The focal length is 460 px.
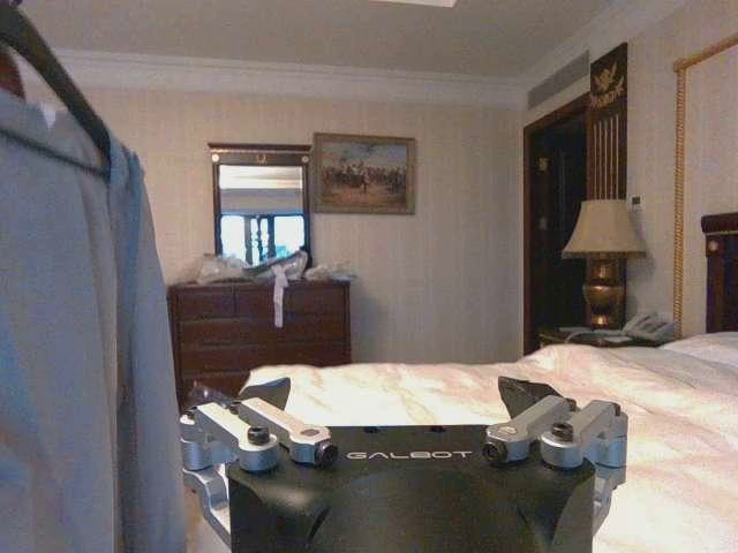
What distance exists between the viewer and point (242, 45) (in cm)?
312.3

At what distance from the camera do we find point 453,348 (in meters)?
3.82

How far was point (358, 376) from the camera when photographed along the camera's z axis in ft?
5.10

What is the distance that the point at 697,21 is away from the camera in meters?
2.21

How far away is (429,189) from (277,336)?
1717mm

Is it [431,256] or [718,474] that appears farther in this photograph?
[431,256]

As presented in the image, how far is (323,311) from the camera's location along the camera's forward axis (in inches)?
122.24

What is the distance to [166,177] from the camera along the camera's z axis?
334.0 cm

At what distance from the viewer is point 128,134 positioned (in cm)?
327.8

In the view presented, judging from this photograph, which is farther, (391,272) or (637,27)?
(391,272)

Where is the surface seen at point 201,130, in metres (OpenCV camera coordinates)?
(-1.262, -1.133, 3.372)

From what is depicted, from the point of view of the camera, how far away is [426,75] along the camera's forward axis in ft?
12.00

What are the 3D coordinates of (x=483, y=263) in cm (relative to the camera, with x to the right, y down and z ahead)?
(95.4, -16.3, 383.9)

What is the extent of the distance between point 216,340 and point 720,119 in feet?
9.91

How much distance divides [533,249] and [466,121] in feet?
3.92

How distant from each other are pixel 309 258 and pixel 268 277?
0.51m
